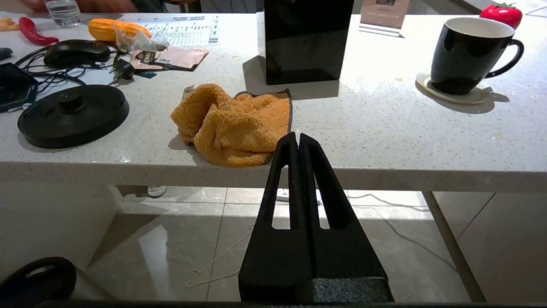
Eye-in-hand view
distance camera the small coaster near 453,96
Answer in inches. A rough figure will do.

The small coaster near 453,96 sits about 17 inches away.

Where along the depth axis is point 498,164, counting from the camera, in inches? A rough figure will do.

Depth: 13 inches.

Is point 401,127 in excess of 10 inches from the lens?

Yep.

